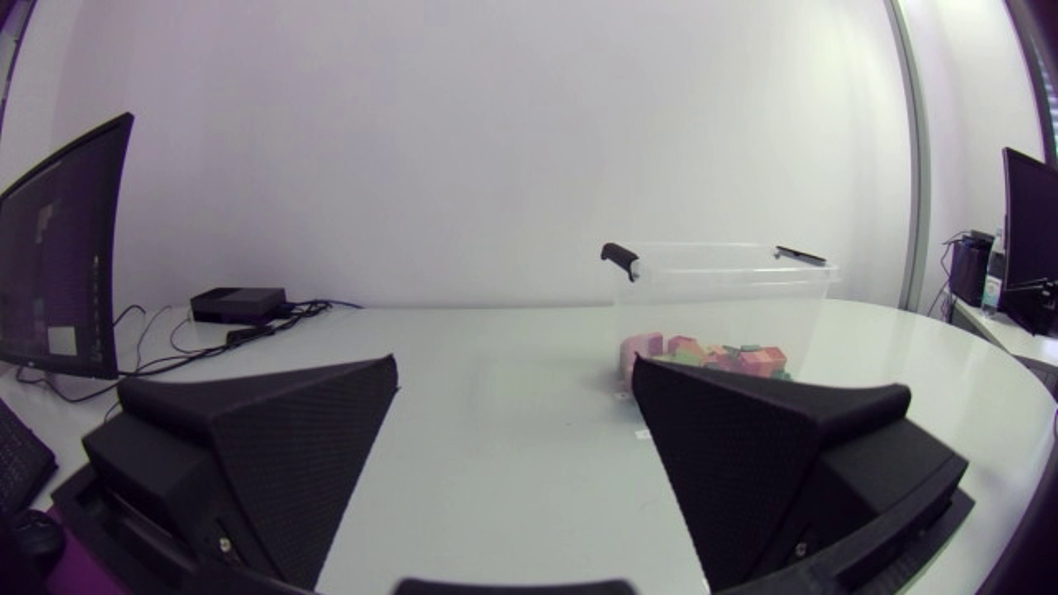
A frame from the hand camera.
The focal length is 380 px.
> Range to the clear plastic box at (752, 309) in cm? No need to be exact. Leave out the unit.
34
